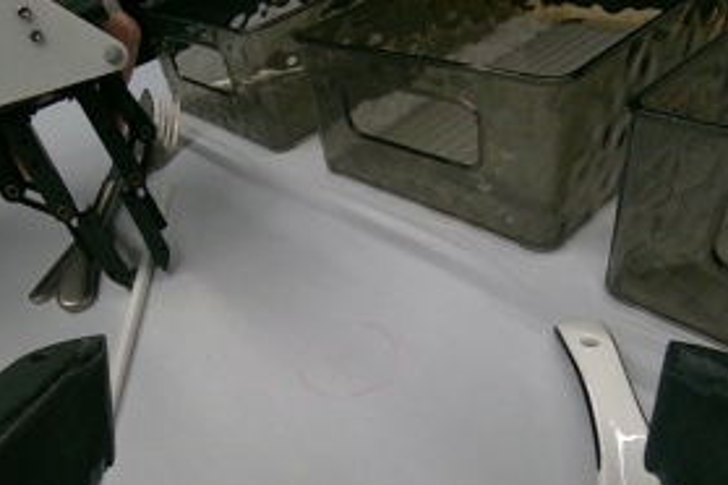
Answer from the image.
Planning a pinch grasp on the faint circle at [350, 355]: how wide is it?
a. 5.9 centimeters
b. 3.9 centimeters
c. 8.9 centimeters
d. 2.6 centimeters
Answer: b.
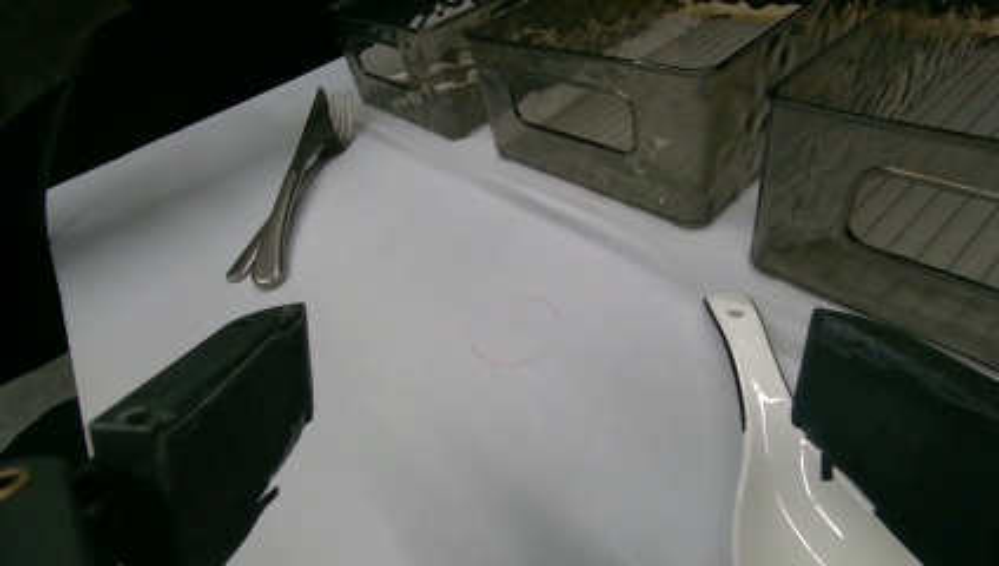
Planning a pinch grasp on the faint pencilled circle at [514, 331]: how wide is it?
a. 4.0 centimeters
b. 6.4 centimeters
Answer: a.
